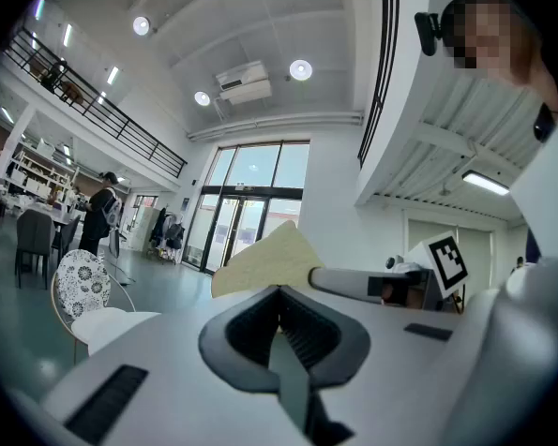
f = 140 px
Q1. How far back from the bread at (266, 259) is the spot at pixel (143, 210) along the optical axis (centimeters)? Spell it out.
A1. three hundred forty-eight centimetres

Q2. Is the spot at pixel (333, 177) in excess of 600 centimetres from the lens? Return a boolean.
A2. false

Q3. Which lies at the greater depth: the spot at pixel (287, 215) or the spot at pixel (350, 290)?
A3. the spot at pixel (287, 215)

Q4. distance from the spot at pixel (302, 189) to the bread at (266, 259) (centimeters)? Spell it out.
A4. three hundred forty-one centimetres

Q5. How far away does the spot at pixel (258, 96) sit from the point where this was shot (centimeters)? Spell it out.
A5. three hundred nine centimetres

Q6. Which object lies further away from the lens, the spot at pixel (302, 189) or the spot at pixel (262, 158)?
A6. the spot at pixel (262, 158)

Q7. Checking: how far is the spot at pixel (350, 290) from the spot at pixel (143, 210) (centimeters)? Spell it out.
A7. five hundred eighty-eight centimetres

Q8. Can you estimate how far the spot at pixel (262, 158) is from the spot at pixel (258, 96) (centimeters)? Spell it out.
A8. one hundred eighty-five centimetres

